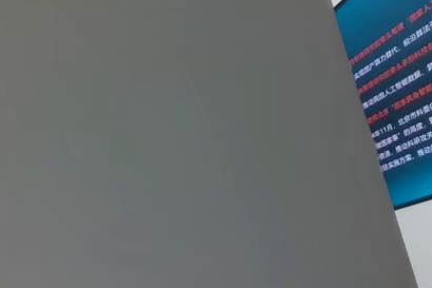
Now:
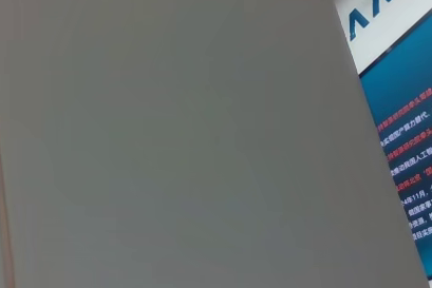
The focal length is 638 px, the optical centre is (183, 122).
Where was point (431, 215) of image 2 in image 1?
[397, 148]
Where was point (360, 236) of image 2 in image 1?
[326, 157]
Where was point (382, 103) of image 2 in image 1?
[355, 38]
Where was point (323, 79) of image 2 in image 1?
[294, 0]
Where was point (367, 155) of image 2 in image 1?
[335, 77]
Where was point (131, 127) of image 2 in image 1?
[95, 45]
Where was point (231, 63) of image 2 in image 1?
out of view
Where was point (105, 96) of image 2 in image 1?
[67, 13]
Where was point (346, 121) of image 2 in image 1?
[316, 43]
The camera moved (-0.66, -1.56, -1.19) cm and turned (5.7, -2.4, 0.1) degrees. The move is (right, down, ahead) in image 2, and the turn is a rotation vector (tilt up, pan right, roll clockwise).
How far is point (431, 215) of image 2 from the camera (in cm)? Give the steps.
Same point in image 1: (397, 148)
Lens distortion: small
With the camera's turn undone = (397, 148) rotated by (-5.7, 2.4, -0.1) degrees = (429, 213)
Disparity in x = 429 - 431 = -2 px, too small to triangulate
Depth by eye: about 551.3 cm
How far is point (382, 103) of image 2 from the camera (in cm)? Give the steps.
Same point in image 1: (355, 38)
Lens distortion: small
With the camera's turn undone = (355, 38) rotated by (-5.7, 2.4, -0.1) degrees = (382, 101)
Disparity in y = 101 - 103 = -2 px, too small to triangulate
Depth by eye: about 588.9 cm
